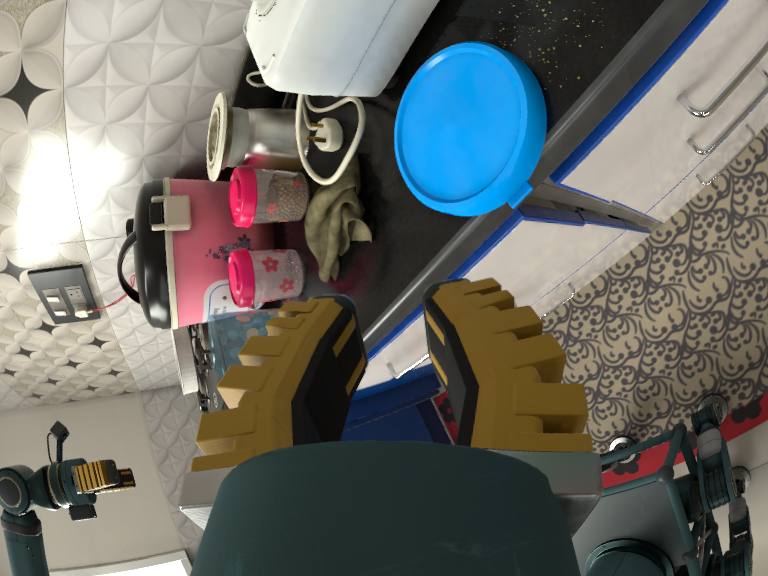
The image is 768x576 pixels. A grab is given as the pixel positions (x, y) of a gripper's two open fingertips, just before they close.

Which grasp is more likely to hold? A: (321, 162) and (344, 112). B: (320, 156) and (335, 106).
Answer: B

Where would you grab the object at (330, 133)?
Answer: [[320, 153], [338, 112]]

